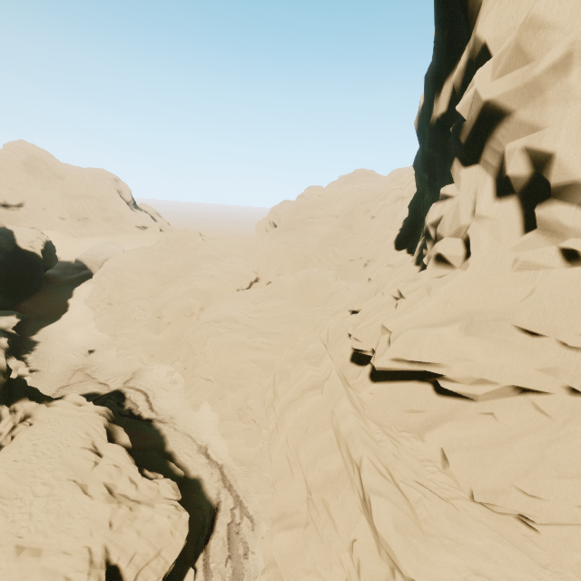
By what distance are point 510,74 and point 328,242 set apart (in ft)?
117

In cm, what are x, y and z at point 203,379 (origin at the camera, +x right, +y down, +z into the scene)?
(-978, 999, 3278)

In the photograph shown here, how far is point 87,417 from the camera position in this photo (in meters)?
22.0

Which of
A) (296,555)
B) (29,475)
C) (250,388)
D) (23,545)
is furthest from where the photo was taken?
(250,388)

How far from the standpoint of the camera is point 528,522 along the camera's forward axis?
284 inches

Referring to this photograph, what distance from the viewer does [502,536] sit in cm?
693

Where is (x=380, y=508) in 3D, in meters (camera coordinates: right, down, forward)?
(1.90, 4.59, 6.11)

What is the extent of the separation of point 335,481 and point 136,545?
14.2m

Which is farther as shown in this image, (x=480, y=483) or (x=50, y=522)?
(x=50, y=522)

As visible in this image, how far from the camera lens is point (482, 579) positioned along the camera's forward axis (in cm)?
576

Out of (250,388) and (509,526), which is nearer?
(509,526)

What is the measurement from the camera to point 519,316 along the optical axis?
7566 mm

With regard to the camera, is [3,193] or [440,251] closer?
[440,251]

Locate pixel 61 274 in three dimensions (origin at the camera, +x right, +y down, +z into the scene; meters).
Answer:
(-51.44, -3.56, 65.19)

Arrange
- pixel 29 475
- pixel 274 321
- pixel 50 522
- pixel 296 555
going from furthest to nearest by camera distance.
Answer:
pixel 274 321 → pixel 29 475 → pixel 50 522 → pixel 296 555

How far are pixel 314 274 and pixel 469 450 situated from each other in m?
26.2

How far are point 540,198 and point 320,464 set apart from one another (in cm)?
963

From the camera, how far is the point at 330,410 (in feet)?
31.9

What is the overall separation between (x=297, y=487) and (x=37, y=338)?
1986 inches

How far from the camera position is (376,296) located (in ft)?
39.9

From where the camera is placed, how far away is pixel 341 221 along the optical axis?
43.7 m

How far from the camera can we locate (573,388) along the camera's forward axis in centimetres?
728

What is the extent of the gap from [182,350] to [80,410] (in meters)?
14.7
